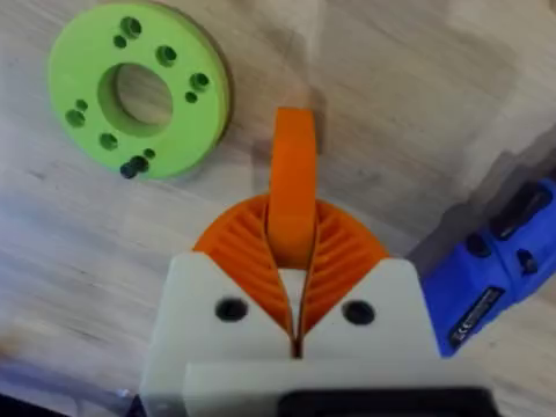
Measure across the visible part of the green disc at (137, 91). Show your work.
Physical size ≈ 9.2 cm
Edges: (50, 91), (228, 91)
Size in the image = 228 - 50 = 178 px
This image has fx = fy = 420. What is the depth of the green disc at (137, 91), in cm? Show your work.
Depth = focal length * physical size / size in the image = 420 * 9.2 / 178 = 21.7 cm
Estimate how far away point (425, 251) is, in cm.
28.0
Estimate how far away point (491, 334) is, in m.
0.31
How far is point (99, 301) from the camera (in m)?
0.31
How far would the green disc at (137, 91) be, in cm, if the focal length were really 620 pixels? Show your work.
Depth = focal length * physical size / size in the image = 620 * 9.2 / 178 = 32.0 cm
